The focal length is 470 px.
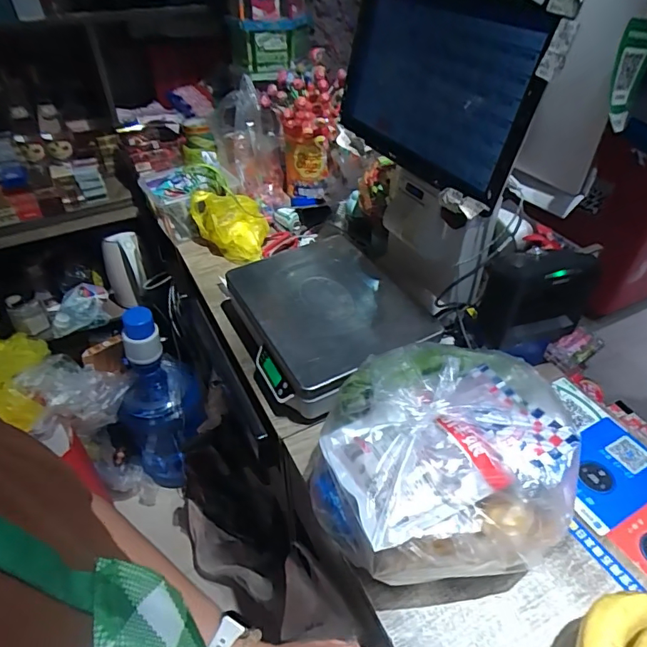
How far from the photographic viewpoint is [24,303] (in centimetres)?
140.4

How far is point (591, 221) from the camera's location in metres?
1.923

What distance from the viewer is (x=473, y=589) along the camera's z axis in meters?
0.554

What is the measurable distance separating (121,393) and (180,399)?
0.170 meters

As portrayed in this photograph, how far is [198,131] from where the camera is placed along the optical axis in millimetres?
1356

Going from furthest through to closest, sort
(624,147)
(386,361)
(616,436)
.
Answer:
(624,147)
(616,436)
(386,361)

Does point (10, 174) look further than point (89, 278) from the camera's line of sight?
No

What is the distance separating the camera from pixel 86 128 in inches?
59.04

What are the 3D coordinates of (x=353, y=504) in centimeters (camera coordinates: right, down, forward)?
(3.2, 19.5, 50.5)

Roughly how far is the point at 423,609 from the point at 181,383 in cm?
101.8

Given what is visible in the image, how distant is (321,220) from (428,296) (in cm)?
37.9

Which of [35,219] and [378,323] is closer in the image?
[378,323]

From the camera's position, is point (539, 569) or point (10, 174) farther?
point (10, 174)

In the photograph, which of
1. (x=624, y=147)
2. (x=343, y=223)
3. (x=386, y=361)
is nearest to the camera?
(x=386, y=361)

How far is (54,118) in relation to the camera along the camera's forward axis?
139.5 cm

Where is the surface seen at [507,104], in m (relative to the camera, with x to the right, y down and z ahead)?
(0.221, -0.262, 0.561)

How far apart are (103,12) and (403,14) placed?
3.078 ft

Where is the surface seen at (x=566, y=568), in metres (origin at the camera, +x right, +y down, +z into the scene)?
(0.296, 0.298, 0.570)

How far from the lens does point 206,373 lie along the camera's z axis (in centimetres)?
131.0

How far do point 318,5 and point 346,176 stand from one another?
2.051 feet

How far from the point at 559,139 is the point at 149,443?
1.350m

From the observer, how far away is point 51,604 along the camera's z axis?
0.214 meters

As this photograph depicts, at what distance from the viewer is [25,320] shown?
141.2 centimetres
